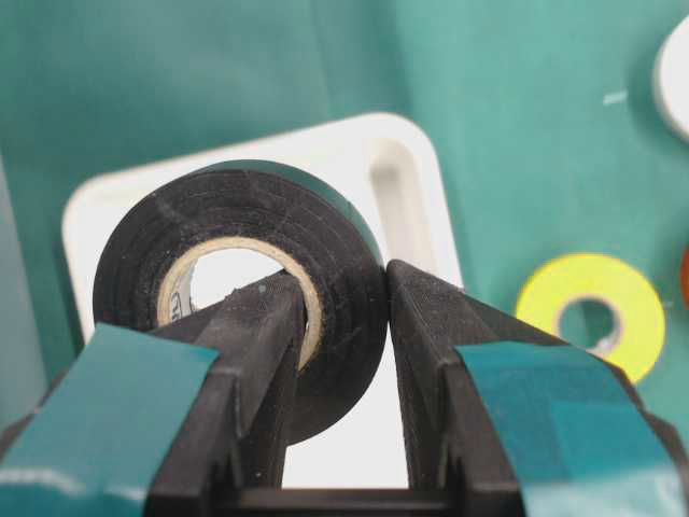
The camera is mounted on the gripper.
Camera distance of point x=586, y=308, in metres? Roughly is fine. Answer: 0.37
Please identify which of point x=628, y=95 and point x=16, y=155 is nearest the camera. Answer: point x=628, y=95
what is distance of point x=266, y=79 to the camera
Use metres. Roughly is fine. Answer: 0.41
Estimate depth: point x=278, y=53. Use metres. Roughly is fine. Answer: 0.41
